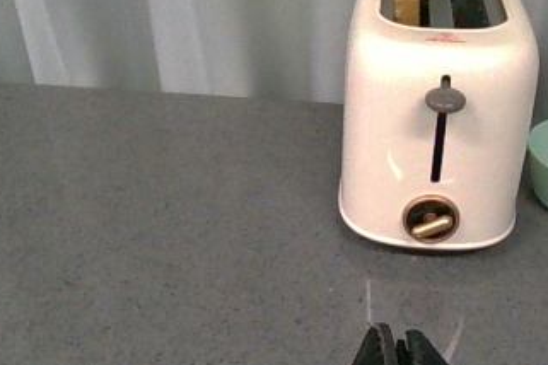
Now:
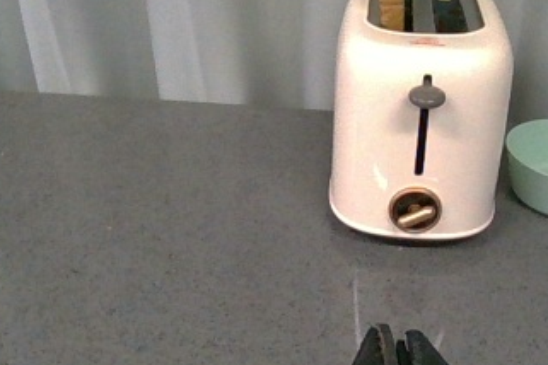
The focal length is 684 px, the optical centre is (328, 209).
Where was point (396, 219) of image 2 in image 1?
[411, 228]
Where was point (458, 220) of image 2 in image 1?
[477, 230]
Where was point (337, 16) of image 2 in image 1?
[347, 5]
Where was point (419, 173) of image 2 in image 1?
[435, 180]
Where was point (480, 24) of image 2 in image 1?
[502, 18]
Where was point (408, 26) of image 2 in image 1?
[424, 18]
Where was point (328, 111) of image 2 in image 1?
[338, 107]
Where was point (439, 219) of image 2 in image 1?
[457, 229]
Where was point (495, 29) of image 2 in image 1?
[519, 24]
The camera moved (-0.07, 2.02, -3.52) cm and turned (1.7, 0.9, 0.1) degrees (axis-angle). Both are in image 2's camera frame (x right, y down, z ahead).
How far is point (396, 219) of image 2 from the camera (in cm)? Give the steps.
Same point in image 1: (411, 228)
Lens distortion: small
Without the rotation = (411, 228) rotated by (-1.7, -0.9, -0.1) degrees = (400, 248)
Disparity in y = 248 - 219 = 29 px
Pixels from centre = 248 - 209 = 39 px
Depth = (focal length · move down - pixels from centre · move ahead) / disparity = (684 · 2.02 - 39 · (-3.52)) / 29 = (1381.68 - (-137.28)) / 29 = 1518.96 / 29 = 52.4 cm
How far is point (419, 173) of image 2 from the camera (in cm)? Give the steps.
Same point in image 1: (435, 180)
Lens distortion: small
Without the rotation = (435, 180) rotated by (-1.7, -0.9, -0.1) degrees = (424, 200)
Disparity in y = 200 - 173 = 27 px
Pixels from centre = 200 - 209 = -9 px
Depth = (focal length · move down - pixels from centre · move ahead) / disparity = (684 · 2.02 - (-9) · (-3.52)) / 27 = (1381.68 - 31.68) / 27 = 1350 / 27 = 50.0 cm
